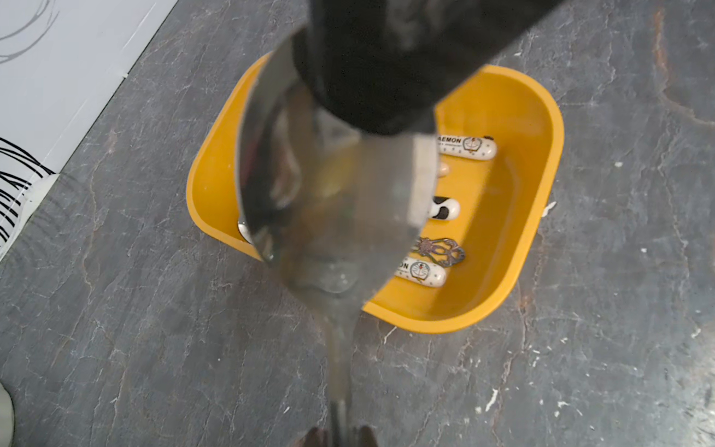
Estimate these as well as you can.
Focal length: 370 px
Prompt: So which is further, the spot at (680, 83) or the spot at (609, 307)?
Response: the spot at (680, 83)

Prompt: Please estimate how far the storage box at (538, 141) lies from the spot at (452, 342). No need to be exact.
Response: ~5 in

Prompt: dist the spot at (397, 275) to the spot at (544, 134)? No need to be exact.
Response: ~5 in

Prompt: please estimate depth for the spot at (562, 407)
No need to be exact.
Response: ~9 in

